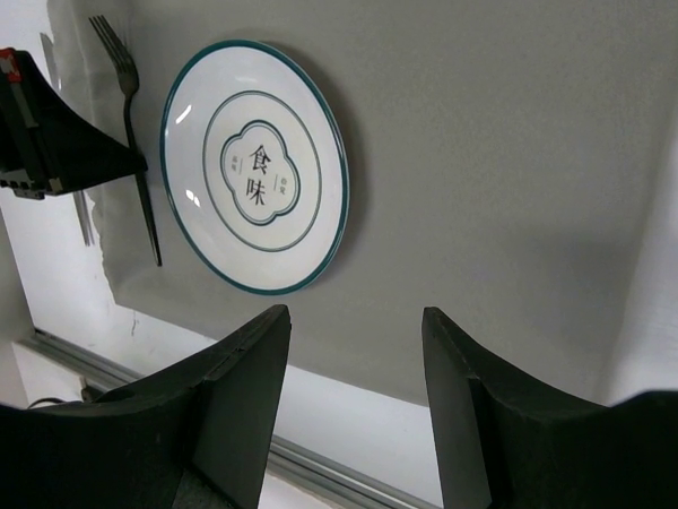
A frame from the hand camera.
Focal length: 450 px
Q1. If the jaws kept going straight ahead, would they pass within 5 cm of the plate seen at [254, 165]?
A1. No

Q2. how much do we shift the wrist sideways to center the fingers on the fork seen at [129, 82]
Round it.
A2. 0.20 m to the left or so.

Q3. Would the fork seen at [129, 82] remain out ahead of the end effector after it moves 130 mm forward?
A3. Yes

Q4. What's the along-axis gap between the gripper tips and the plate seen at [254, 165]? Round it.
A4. 0.18 m.

